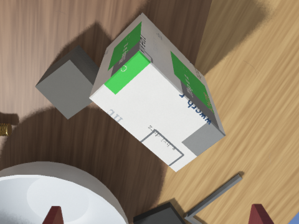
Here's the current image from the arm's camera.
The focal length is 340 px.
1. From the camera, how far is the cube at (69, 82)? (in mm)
Maybe 258 millimeters.
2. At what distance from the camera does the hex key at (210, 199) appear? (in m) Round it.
It's 0.36 meters away.
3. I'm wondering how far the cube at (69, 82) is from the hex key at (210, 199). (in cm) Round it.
Roughly 20 centimeters in a straight line.
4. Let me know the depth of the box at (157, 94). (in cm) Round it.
Looks like 20 centimeters.
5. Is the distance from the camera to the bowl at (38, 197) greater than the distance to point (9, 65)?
Yes
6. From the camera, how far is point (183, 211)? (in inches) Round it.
I'd say 15 inches.
